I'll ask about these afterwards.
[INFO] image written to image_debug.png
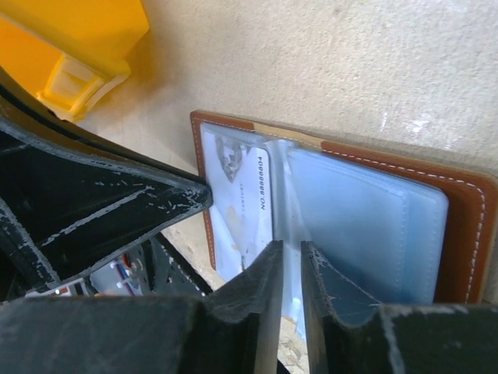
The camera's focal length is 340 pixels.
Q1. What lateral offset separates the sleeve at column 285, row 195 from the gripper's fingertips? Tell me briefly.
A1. Best guess: 0.2 centimetres to the left.

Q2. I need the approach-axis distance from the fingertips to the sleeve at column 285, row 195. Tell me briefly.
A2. Close to 1.5 centimetres.

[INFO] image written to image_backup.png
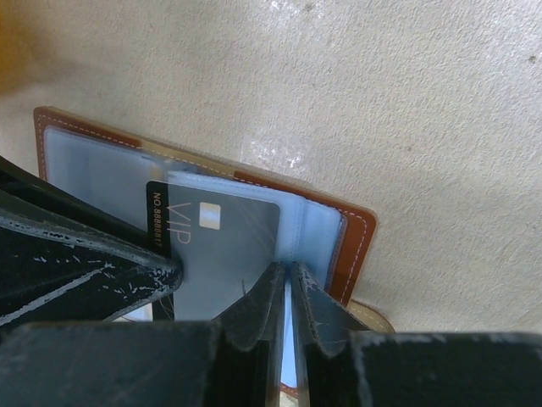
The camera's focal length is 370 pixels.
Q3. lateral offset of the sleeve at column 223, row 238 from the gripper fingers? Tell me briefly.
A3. About 2.6 centimetres to the left, I think.

